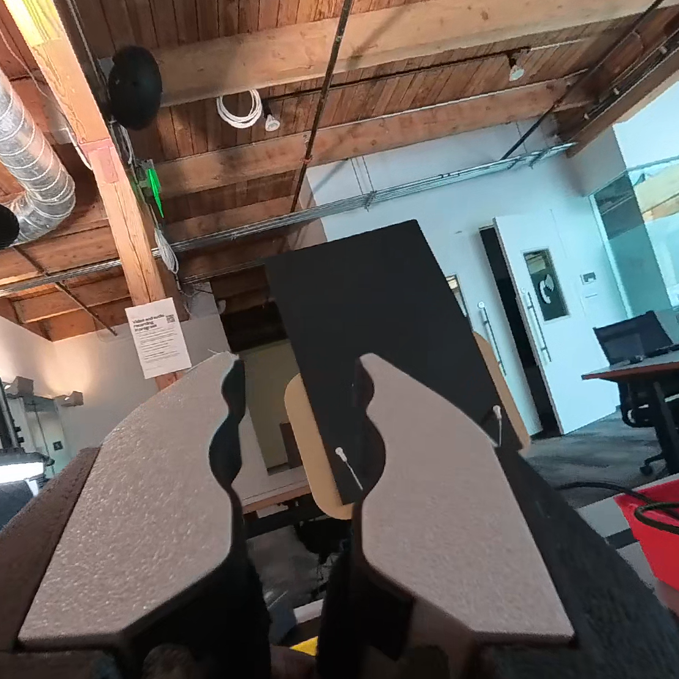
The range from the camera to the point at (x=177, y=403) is 4.0 inches.
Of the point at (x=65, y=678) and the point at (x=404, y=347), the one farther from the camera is the point at (x=404, y=347).
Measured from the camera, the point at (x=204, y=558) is 2.6 inches away.
